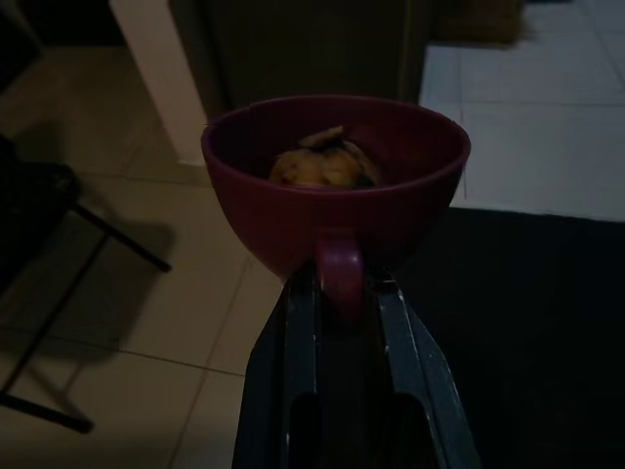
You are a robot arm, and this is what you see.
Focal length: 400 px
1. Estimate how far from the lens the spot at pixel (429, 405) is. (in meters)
approx. 0.065 meters
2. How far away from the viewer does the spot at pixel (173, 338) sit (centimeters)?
approx. 91.1 centimeters
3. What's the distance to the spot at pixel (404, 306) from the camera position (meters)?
approx. 0.080 meters
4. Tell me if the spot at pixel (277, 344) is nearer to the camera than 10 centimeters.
yes
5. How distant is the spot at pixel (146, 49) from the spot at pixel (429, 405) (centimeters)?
approx. 106.7 centimeters
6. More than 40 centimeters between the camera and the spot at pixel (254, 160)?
no
